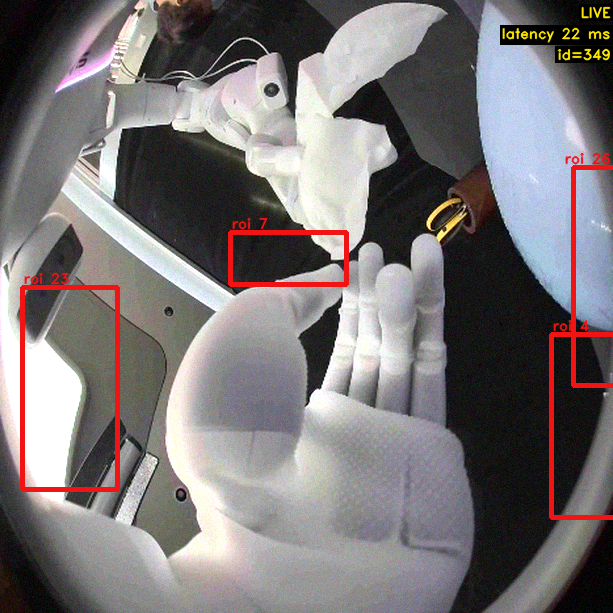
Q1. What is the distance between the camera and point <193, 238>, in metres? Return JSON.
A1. {"value_m": 1.30}

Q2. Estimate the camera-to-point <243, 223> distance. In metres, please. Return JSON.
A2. {"value_m": 1.21}

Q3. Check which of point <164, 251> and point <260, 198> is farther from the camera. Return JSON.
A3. {"value": "point <164, 251>"}

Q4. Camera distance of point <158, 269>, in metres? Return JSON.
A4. {"value_m": 1.27}

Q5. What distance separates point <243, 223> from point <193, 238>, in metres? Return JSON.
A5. {"value_m": 0.50}

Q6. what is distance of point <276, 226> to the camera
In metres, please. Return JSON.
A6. {"value_m": 1.21}

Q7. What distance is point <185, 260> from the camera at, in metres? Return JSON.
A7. {"value_m": 1.45}

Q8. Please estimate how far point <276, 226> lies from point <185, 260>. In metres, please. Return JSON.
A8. {"value_m": 0.96}

